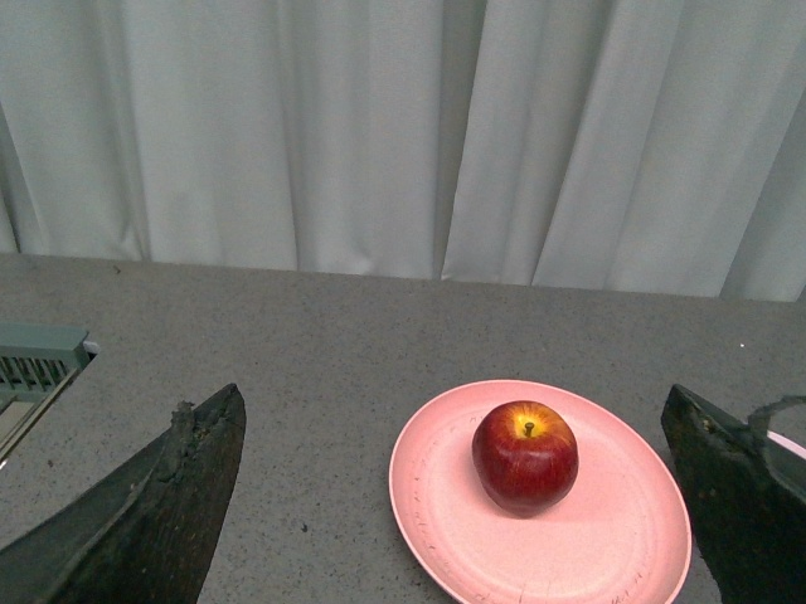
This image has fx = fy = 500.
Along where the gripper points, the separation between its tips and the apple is 18.2 cm.
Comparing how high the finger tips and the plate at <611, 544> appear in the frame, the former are higher.
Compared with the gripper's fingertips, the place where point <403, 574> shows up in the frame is lower.
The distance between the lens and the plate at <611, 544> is 37.3 cm.
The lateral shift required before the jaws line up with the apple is 7.7 cm to the right.
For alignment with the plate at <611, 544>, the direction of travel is right.
